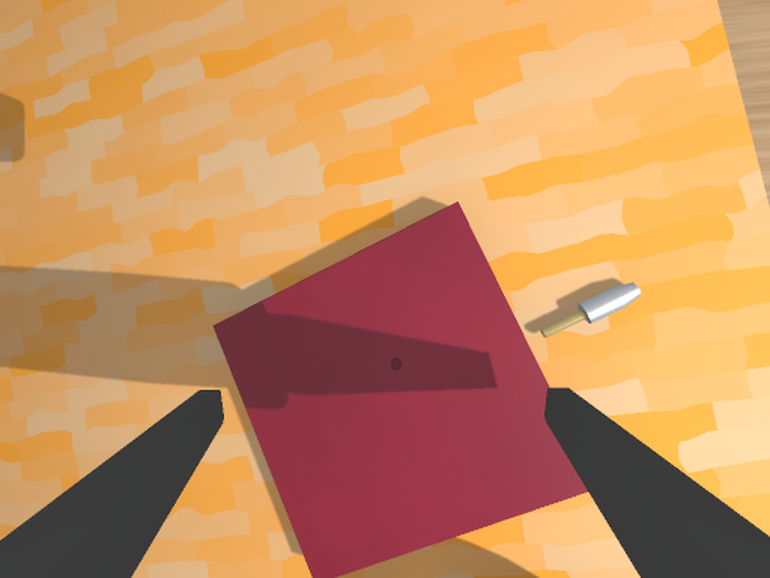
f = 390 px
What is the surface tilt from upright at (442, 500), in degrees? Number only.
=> 90
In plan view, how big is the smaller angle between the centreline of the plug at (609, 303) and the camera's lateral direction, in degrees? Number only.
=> 28
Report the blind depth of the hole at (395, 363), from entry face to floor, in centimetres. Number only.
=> 0.3
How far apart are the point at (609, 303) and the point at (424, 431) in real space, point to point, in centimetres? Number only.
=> 8.8
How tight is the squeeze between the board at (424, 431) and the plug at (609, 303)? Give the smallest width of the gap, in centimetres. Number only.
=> 0.7
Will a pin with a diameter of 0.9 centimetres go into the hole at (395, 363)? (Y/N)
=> N
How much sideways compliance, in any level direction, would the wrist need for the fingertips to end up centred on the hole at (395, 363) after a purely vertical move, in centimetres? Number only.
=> 0.8
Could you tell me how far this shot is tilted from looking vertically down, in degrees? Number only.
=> 12
